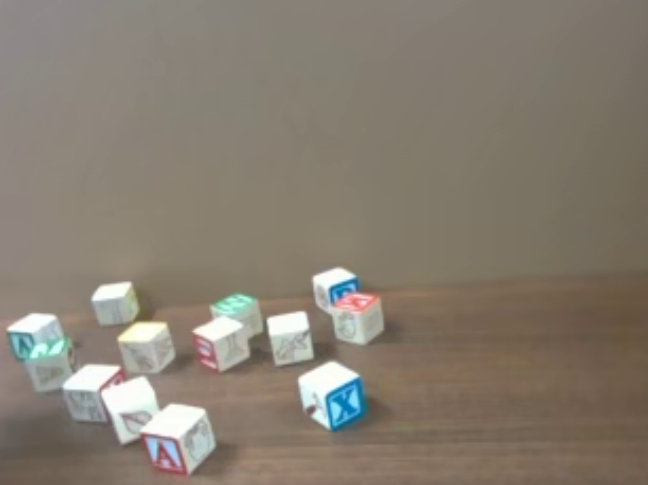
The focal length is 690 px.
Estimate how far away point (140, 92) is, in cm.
58.5
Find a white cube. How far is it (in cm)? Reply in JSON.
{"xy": [333, 386], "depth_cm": 44.6}
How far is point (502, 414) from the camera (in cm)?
44.7
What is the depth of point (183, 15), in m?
0.555
